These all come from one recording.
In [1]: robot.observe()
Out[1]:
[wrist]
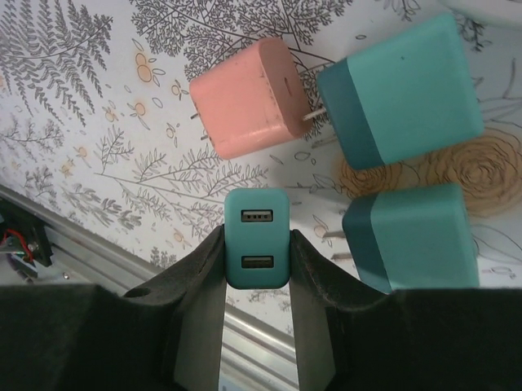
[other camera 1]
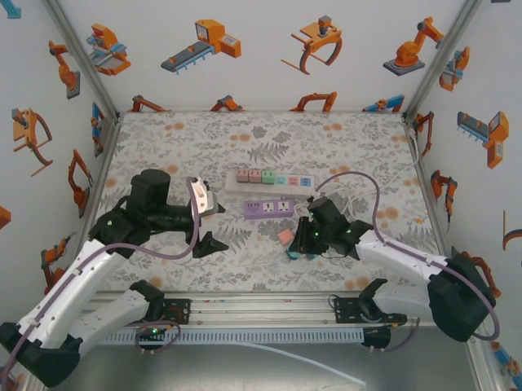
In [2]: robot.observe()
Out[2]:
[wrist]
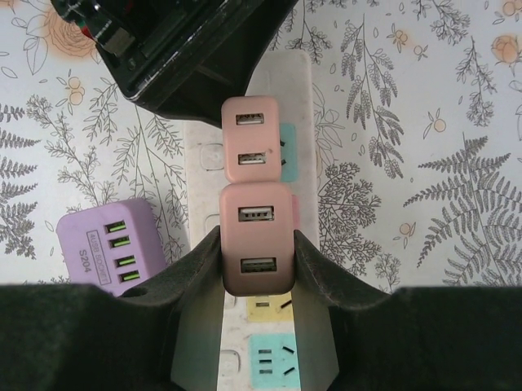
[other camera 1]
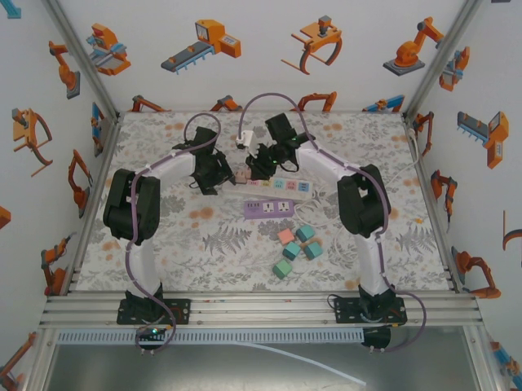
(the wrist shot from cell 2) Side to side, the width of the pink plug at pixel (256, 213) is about 25 mm.
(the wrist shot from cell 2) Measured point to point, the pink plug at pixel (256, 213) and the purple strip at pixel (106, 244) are 125 mm apart.
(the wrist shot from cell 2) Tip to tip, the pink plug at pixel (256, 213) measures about 39 mm.
